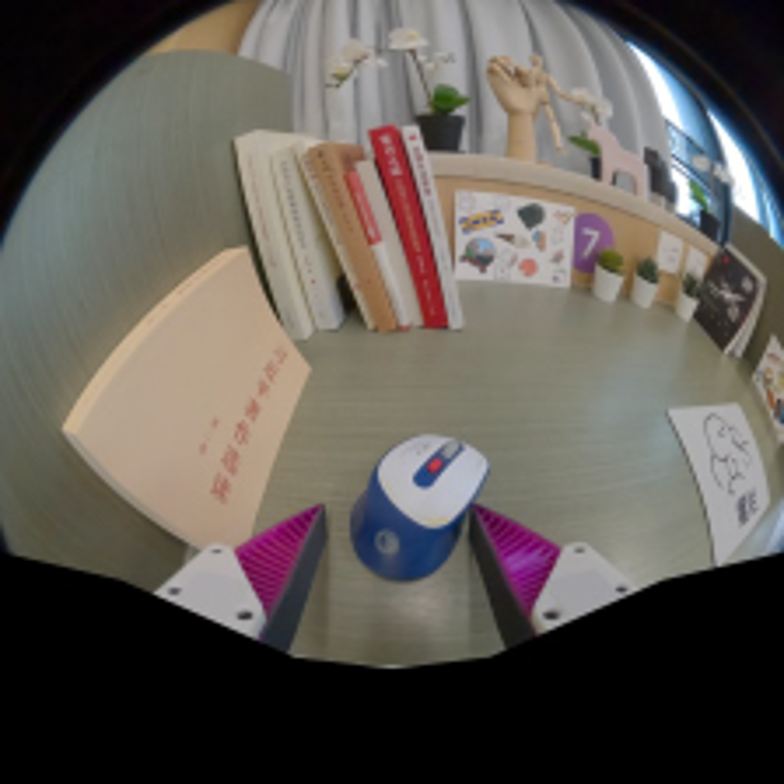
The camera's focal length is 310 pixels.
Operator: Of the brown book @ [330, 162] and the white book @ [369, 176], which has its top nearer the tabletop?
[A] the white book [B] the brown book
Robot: A
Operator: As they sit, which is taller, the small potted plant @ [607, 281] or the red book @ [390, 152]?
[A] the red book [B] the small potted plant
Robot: A
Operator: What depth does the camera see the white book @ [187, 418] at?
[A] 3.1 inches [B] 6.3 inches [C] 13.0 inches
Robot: B
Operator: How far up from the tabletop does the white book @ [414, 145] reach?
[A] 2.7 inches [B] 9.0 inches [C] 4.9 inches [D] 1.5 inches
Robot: B
